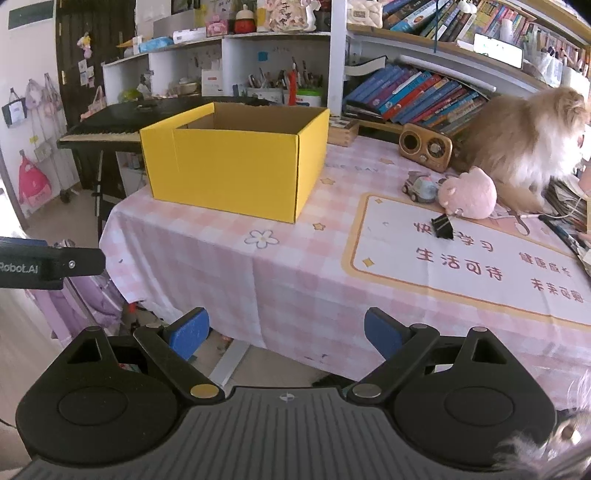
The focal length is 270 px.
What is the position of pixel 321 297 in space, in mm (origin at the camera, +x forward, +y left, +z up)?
(295, -40, -55)

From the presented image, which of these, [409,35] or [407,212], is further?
[409,35]

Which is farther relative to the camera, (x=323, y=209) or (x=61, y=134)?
(x=61, y=134)

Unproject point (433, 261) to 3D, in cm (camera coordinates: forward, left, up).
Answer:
(30.5, -18.2, -1.9)

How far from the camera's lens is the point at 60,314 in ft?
2.341

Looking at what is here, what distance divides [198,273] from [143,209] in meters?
0.134

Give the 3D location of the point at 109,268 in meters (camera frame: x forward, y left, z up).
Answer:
(0.452, 0.336, -0.044)

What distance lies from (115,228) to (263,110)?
0.337m

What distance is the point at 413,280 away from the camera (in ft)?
0.916

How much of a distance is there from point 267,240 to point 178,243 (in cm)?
12.3

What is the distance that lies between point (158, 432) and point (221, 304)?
0.362 m

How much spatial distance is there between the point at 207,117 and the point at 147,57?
3.790 feet

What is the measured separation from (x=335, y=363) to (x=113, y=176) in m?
2.007

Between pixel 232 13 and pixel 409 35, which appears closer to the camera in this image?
pixel 409 35

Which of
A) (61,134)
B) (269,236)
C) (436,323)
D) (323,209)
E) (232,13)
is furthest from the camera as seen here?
(61,134)

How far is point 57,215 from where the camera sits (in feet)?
5.639

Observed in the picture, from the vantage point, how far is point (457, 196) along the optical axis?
0.367m

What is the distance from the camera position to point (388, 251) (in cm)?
31.9

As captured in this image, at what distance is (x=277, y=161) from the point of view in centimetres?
30.7

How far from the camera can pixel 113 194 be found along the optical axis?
1.865 meters

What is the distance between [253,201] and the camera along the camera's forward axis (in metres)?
0.351

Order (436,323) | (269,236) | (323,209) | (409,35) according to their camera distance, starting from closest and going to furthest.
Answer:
(436,323) < (269,236) < (323,209) < (409,35)

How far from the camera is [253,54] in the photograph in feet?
3.015
